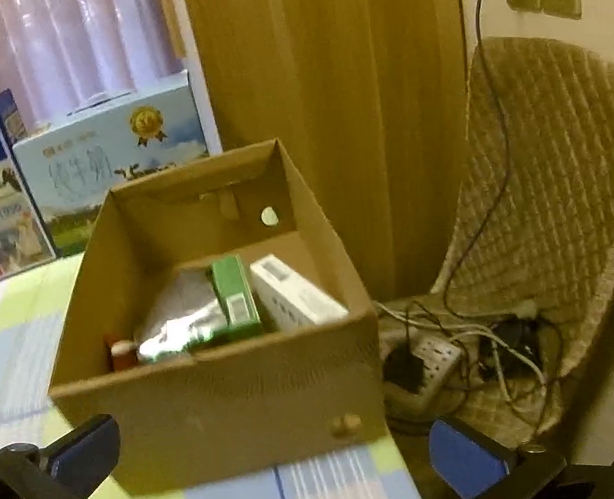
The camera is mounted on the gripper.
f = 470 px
Which one is closer up, the spot at x=134, y=188 or the open cardboard box seen at x=213, y=412? open cardboard box seen at x=213, y=412
depth of the spot at x=309, y=393
I need it in m. 0.297
How much distance separates the camera from the green carton seen at x=235, y=294 in m? 0.433
Does the quilted chair seen at x=562, y=195 lie farther from the camera than the silver foil pouch seen at x=181, y=322? True or false? True
